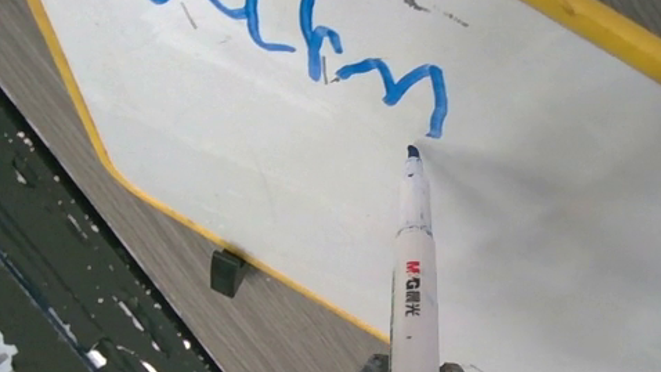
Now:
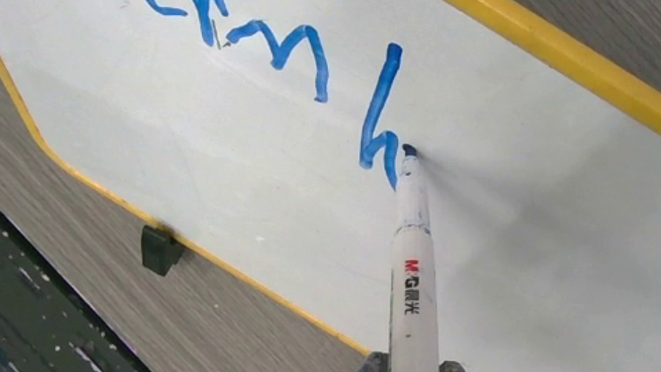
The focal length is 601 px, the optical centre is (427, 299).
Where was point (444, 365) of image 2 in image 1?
on the gripper
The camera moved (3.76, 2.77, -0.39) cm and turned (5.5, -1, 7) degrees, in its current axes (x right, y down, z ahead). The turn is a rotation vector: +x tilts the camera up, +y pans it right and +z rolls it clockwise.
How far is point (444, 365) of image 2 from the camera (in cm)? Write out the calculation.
Same point in image 1: it moves with the camera, so can't triangulate
Depth by eye ≈ 13.7 cm
